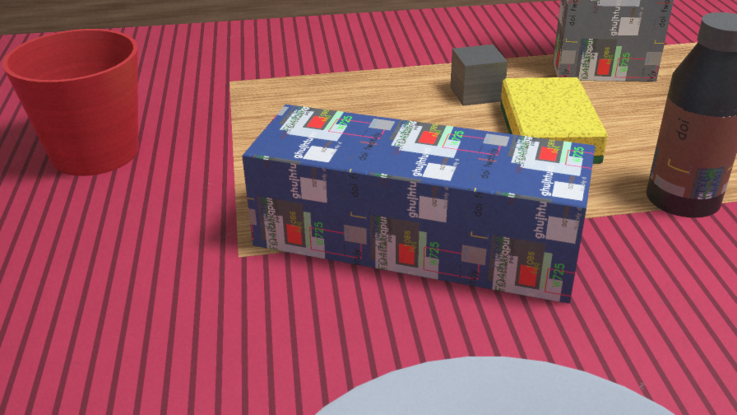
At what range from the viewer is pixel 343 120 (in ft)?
1.632

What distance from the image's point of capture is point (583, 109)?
597 millimetres

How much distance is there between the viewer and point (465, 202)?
43.7 centimetres

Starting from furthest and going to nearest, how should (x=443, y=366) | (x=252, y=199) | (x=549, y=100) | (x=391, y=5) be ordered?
(x=391, y=5)
(x=549, y=100)
(x=252, y=199)
(x=443, y=366)

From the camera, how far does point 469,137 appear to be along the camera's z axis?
0.478m

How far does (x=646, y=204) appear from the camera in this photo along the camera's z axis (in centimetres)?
53.6

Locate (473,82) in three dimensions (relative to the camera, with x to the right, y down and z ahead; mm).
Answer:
(86, -102, 648)

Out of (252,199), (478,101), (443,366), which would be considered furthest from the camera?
(478,101)

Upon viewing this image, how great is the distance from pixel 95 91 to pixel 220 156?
0.339 feet

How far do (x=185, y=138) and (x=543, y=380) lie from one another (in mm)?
357

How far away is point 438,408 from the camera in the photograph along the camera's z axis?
1.234 ft

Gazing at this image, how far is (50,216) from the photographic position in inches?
21.06

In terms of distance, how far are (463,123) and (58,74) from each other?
0.314 meters

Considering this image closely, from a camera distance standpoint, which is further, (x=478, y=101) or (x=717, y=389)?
(x=478, y=101)

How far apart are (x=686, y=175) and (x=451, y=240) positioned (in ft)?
0.557

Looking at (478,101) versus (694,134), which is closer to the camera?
(694,134)

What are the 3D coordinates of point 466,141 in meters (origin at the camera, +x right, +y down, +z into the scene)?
(0.059, -0.040, 0.474)

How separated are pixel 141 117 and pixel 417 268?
11.80 inches

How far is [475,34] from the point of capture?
782mm

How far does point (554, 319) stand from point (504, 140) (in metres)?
0.110

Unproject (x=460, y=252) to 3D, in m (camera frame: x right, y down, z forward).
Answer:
(0.053, 0.026, 0.457)

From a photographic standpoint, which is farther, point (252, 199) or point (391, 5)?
point (391, 5)

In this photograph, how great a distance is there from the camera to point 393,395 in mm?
376
